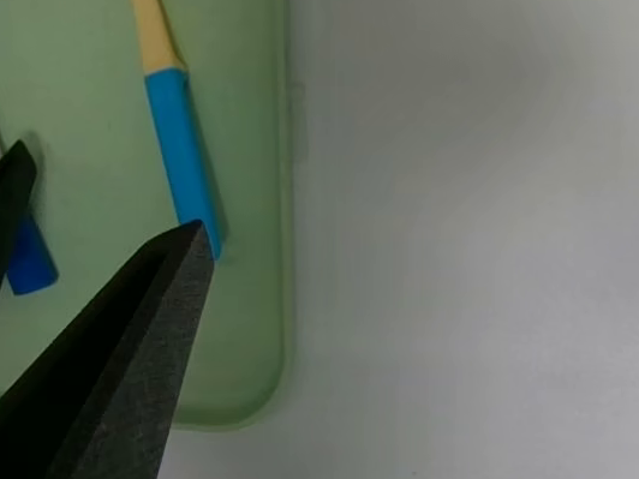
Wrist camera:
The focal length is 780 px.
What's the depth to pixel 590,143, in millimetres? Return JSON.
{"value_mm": 285}
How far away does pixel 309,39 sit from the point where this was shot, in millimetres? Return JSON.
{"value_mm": 315}
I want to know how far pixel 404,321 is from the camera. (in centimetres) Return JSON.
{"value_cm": 31.1}
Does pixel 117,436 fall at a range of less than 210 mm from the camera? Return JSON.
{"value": true}
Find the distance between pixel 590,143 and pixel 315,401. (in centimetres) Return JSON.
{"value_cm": 15.2}
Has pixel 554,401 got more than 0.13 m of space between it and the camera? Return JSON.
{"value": true}
